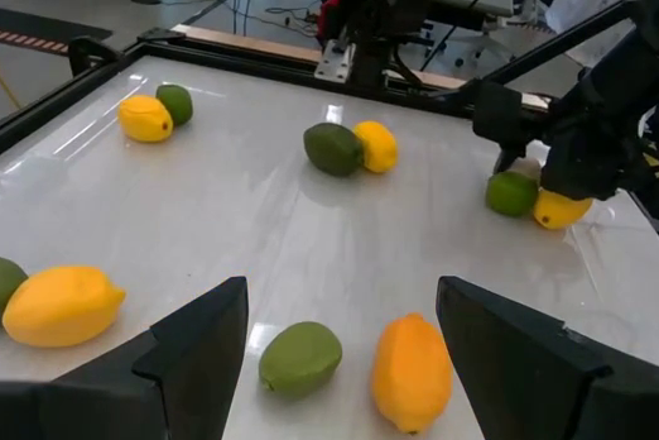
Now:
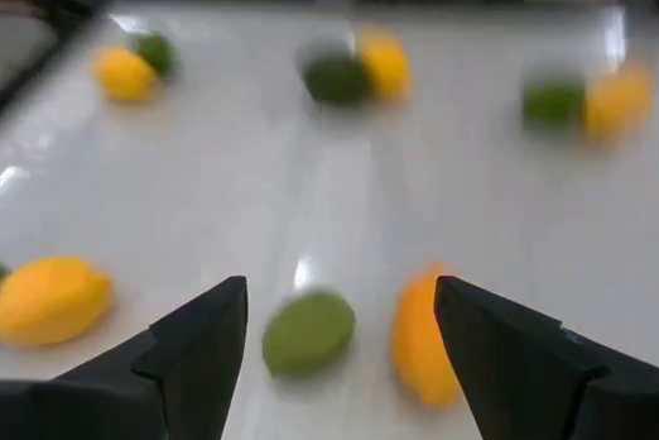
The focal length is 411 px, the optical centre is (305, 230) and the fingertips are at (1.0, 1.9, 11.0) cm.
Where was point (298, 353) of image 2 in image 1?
[290, 373]
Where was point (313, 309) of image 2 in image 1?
[306, 333]
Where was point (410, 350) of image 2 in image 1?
[391, 380]
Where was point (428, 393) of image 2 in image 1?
[405, 418]
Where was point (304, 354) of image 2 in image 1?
[296, 374]
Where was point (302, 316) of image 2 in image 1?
[296, 338]
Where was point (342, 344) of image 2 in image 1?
[330, 371]
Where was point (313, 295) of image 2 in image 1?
[305, 322]
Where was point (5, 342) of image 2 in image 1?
[18, 341]
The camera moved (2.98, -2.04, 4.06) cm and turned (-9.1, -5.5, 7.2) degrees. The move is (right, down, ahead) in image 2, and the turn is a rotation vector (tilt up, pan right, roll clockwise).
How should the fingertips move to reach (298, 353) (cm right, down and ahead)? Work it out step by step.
Same point in image 1: (290, 373)
Lens distortion: small
Without the rotation = (290, 373) rotated by (9.1, 5.5, -7.2) degrees = (343, 302)
Parallax in y = 302 − 353 = -51 px
Pixels from centre = 302 − 230 = 72 px
Depth = (focal length × move down − pixels from centre × move ahead) / parallax = (411 × (-2.04) − 72 × 4.06) / (-51) = (-838.44 − 292.32) / (-51) = -1130.76 / (-51) = 22.2 cm
Right of the camera = (x − centre x) × depth / focal length = (298 − 305) × 22.2 / 411 = -0.4 cm
Down from the camera = (y − centre y) × depth / focal length = (353 − 230) × 22.2 / 411 = 6.6 cm
From the fingertips = (right, down, depth) − fingertips = (-0.4, 6.6, 22.2) − (1.0, 1.9, 11.0) = (-1.4, 4.7, 11.2) cm
Would the fingertips close on that exact spot? no
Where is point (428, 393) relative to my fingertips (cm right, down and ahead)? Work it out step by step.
Same point in image 1: (405, 418)
Lens distortion: small
Without the rotation = (405, 418) rotated by (9.1, 5.5, -7.2) degrees = (460, 333)
Parallax in y = 333 − 393 = -60 px
Pixels from centre = 333 − 230 = 103 px
Depth = (focal length × move down − pixels from centre × move ahead) / parallax = (411 × (-2.04) − 103 × 4.06) / (-60) = (-838.44 − 418.18) / (-60) = -1256.62 / (-60) = 20.9 cm
Right of the camera = (x − centre x) × depth / focal length = (428 − 305) × 20.9 / 411 = 6.3 cm
Down from the camera = (y − centre y) × depth / focal length = (393 − 230) × 20.9 / 411 = 8.3 cm
From the fingertips = (right, down, depth) − fingertips = (6.3, 8.3, 20.9) − (1.0, 1.9, 11.0) = (5.3, 6.4, 9.9) cm
Would the fingertips close on that exact spot? no
